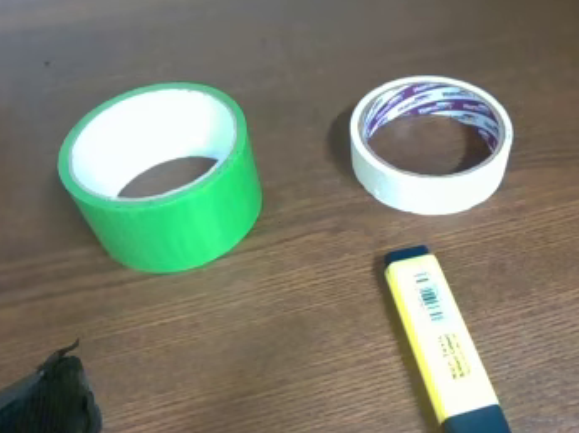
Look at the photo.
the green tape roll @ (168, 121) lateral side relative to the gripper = left
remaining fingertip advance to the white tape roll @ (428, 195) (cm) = 18.3
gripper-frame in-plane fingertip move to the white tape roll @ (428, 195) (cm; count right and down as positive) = (3.5, 5.0)
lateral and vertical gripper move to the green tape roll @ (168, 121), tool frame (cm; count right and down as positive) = (-10.6, 2.1)
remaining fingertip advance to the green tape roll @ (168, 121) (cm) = 21.5
